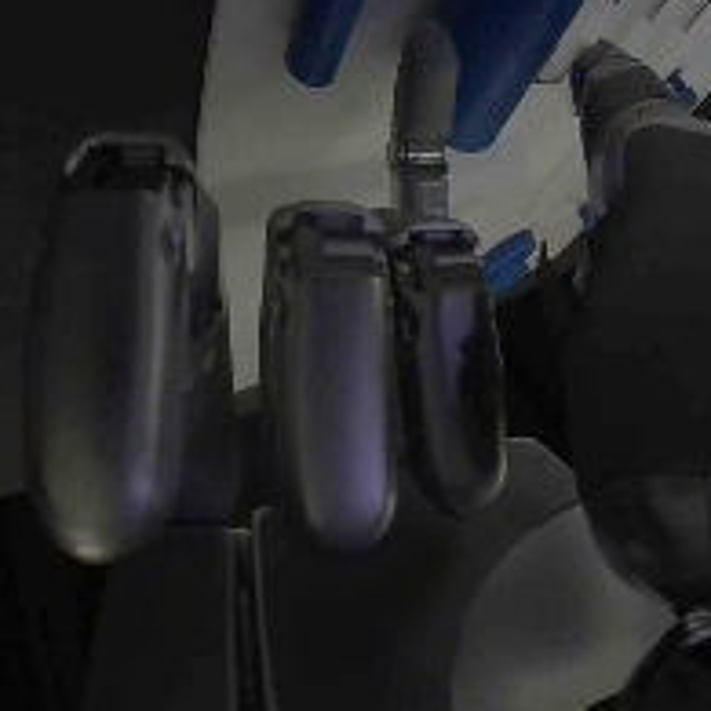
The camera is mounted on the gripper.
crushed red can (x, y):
Not in view
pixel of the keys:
Not in frame
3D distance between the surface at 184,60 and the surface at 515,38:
8 cm
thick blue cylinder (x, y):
515,9
